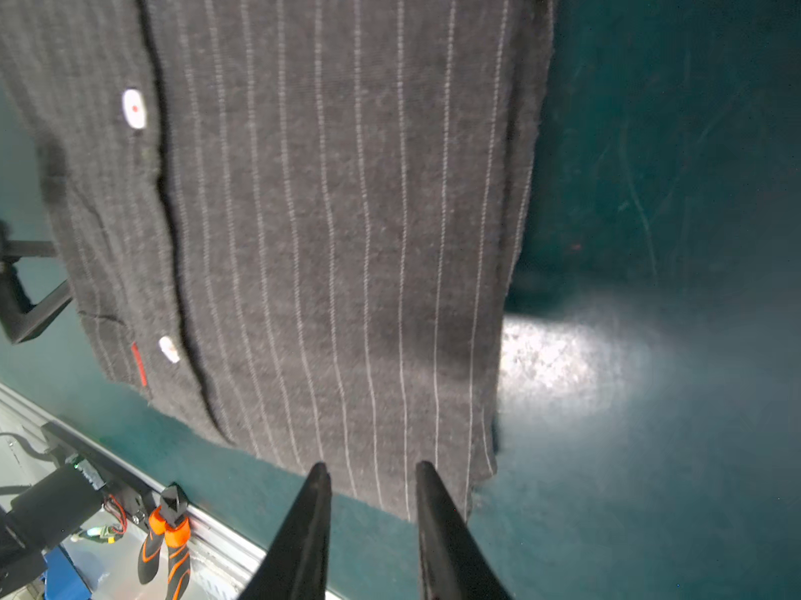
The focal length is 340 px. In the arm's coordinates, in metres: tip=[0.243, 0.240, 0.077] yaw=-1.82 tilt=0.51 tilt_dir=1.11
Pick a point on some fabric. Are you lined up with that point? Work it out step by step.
Fabric: at (293, 230)
Going straight down, the gripper lands at: (405, 403)
Gap right in the picture ≈ -0.039 m
Gap up in the picture ≈ 0.059 m
Picture right, in the arm's axes = (cos(yaw), sin(yaw)) = (cos(-1.82), sin(-1.82)) = (-0.247, -0.969)
Picture up, in the arm's axes = (-sin(yaw), cos(yaw)) = (0.969, -0.247)
Move = gap right × picture right + gap up × picture up = -0.039 × (-0.247, -0.969) + 0.059 × (0.969, -0.247) = (0.067, 0.023) m
New position = tip + move = (0.243, 0.240) + (0.067, 0.023) = (0.310, 0.263) m
Length of the move = √(0.067² + 0.023²) = 0.071 m
Lined up (within 0.02 m)? 0.071 ≥ 0.02, so no
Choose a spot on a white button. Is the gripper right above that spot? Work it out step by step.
White button: at (133, 105)
Going straight down, the gripper lands at: (405, 403)
Gap right in the picture ≈ -0.098 m
Gap up in the picture ≈ 0.097 m
Picture right, in the arm's axes = (cos(yaw), sin(yaw)) = (cos(-1.82), sin(-1.82)) = (-0.247, -0.969)
Picture up, in the arm's axes = (-sin(yaw), cos(yaw)) = (0.969, -0.247)
Move = gap right × picture right + gap up × picture up = -0.098 × (-0.247, -0.969) + 0.097 × (0.969, -0.247) = (0.118, 0.071) m
New position = tip + move = (0.243, 0.240) + (0.118, 0.071) = (0.361, 0.311) m
Length of the move = √(0.118² + 0.071²) = 0.138 m
Lined up (within 0.02 m)? 0.138 ≥ 0.02, so no
